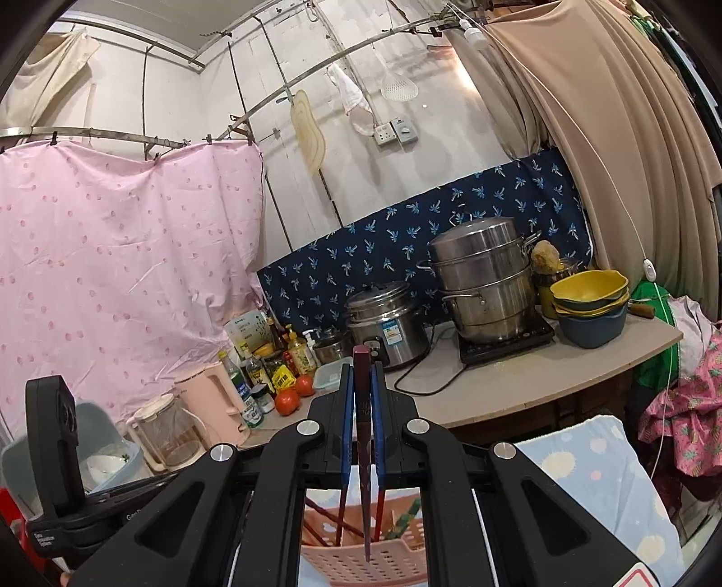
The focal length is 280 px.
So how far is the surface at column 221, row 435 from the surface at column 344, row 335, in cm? 63 centimeters.
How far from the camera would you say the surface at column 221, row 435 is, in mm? 639 millimeters.
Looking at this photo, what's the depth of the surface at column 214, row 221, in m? 1.02 meters.
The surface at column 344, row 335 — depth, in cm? 114 centimeters.
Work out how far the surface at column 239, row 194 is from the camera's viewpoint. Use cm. 114 centimeters.
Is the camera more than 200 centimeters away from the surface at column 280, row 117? No.
